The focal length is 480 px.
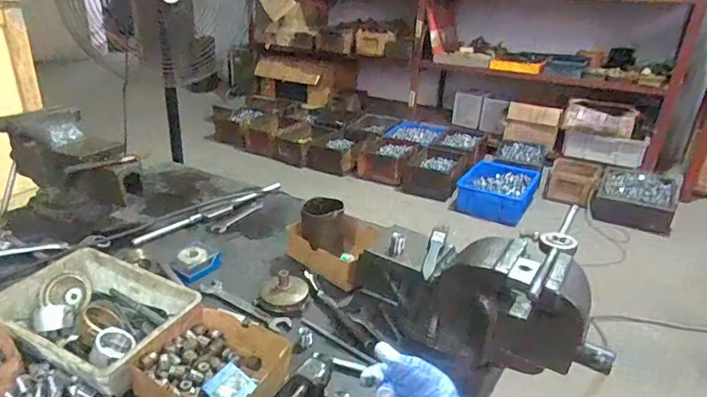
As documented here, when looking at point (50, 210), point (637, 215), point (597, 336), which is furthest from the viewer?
point (637, 215)

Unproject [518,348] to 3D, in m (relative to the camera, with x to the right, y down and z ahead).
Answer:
(0.211, 0.195, 0.654)

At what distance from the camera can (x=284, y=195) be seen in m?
1.114

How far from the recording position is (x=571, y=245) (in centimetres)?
68.6

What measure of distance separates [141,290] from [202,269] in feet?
0.421

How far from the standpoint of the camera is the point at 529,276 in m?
0.608

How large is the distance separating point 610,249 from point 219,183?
1.731 m

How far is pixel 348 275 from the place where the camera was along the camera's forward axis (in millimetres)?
774

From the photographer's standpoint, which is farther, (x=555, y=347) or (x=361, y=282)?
(x=361, y=282)

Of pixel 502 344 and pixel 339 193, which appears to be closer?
pixel 502 344

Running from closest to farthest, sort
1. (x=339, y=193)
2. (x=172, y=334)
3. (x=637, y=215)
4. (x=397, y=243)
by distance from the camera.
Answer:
(x=172, y=334) → (x=397, y=243) → (x=637, y=215) → (x=339, y=193)

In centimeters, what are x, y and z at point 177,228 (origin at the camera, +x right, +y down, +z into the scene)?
(-35.6, 6.1, 94.6)

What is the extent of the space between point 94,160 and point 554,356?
0.848 metres

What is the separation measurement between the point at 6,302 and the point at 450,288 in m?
0.609

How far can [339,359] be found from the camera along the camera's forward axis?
0.661 m

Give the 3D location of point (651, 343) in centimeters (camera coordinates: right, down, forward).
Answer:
(95.6, 47.1, 167.6)

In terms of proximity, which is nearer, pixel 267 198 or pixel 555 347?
pixel 555 347

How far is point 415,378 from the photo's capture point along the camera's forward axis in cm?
46.2

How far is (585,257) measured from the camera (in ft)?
7.093

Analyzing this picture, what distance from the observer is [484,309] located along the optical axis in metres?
0.651

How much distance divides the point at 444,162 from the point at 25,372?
2482mm

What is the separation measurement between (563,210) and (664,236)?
45.3 centimetres

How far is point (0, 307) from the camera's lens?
0.626 m
